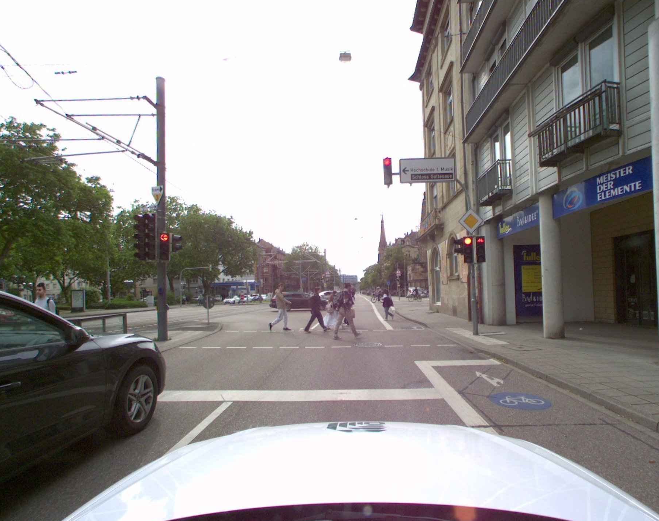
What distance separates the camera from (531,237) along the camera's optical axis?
1298 centimetres

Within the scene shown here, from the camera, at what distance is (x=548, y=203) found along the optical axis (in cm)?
933

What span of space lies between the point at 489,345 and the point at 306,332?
6356 millimetres

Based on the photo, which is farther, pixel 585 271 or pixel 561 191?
pixel 585 271

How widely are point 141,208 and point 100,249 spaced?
118ft

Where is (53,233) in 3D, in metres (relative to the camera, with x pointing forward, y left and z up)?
(32.29, 23.46, 2.12)

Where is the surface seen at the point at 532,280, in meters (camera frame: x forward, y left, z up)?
(12.90, -7.70, -0.74)

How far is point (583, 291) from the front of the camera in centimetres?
1266

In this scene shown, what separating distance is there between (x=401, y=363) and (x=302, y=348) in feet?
10.1

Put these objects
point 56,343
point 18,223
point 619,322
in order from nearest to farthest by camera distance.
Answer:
point 56,343
point 619,322
point 18,223

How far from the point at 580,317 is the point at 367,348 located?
30.2ft

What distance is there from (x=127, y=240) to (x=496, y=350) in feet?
263

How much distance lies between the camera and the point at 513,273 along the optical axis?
12951 millimetres

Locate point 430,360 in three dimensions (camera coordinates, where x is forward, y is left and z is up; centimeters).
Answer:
(699, -209, -203)

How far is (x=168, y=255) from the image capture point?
35.5ft

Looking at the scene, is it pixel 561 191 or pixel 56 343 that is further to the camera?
pixel 561 191

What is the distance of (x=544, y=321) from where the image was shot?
9241mm

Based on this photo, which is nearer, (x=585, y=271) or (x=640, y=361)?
(x=640, y=361)

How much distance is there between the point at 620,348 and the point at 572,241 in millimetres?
7010

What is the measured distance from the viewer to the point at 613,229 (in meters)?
11.7

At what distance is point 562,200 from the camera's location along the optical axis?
8.75 metres

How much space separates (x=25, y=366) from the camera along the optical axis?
2570mm

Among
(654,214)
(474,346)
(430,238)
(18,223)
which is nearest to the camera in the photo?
(654,214)
